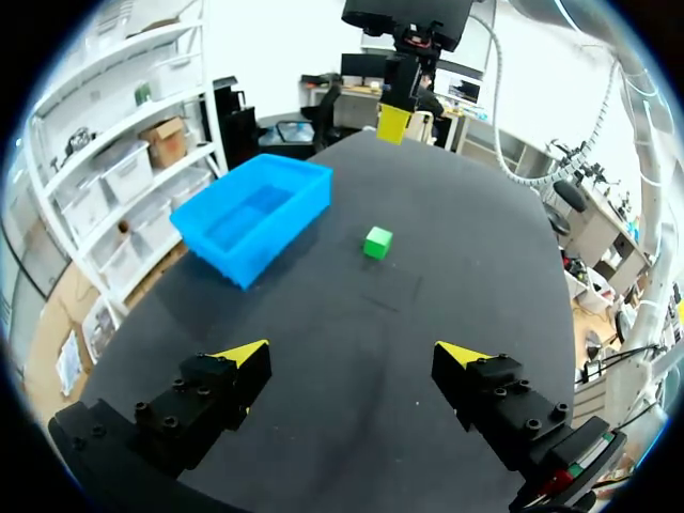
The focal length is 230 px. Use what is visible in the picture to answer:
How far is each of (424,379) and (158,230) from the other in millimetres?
1469

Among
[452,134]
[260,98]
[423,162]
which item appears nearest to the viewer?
[423,162]

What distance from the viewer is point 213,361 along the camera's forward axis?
0.070 meters

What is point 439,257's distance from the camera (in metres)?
0.336

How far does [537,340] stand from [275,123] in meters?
2.104

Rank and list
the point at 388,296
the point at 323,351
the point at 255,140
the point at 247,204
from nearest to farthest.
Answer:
the point at 323,351 < the point at 388,296 < the point at 247,204 < the point at 255,140

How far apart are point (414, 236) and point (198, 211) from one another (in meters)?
0.360

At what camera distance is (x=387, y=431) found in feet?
0.571

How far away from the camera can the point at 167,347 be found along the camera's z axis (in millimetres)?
198

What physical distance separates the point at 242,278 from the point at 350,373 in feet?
0.560

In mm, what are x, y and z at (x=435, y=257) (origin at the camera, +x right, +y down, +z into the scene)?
(130, -7, 335)

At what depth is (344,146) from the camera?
1.974 ft

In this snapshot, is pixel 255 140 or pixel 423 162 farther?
pixel 255 140

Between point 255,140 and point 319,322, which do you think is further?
point 255,140

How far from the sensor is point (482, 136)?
7.010 feet

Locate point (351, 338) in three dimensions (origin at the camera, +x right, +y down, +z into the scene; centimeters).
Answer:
(-0.1, 8.5, 24.1)

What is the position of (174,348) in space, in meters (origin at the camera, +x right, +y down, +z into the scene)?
(-0.220, 0.108, 0.200)

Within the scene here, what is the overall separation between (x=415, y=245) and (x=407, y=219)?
0.065 metres

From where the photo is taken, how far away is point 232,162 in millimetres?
1367

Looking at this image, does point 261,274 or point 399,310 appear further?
point 261,274

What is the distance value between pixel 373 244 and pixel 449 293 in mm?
127

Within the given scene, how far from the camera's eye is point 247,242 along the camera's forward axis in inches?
9.26

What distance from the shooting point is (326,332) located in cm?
24.3
